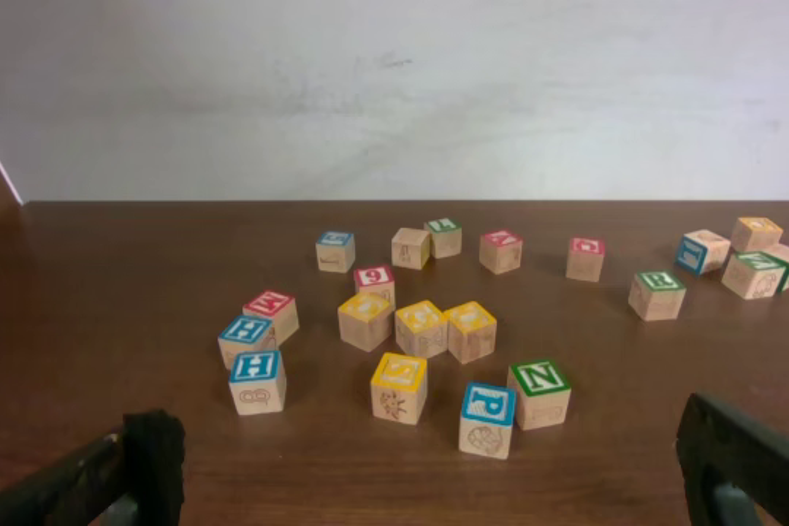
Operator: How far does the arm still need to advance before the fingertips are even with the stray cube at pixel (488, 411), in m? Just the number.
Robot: 0.141
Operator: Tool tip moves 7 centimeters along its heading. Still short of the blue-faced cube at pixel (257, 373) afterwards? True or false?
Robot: true
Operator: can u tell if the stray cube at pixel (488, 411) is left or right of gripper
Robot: right
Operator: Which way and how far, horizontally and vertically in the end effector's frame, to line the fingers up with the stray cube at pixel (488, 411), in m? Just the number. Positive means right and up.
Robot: (0.043, -0.128)
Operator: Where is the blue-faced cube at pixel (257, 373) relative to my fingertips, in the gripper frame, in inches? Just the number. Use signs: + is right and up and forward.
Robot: (-4.0, -5.0, 6.8)
